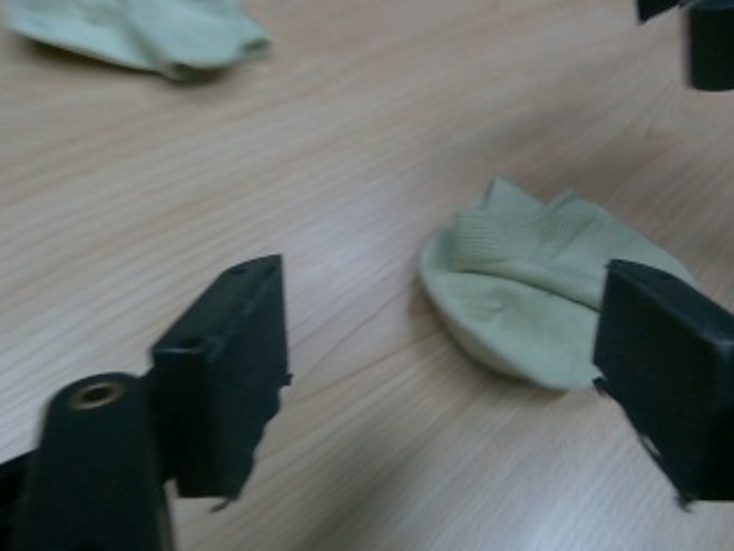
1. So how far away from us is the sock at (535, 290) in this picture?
6.7 inches
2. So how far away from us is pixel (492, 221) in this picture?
7.0 inches
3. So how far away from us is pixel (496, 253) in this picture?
6.7 inches
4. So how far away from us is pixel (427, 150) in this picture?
8.6 inches
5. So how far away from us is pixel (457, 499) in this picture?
5.4 inches
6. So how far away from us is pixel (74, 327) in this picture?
5.8 inches
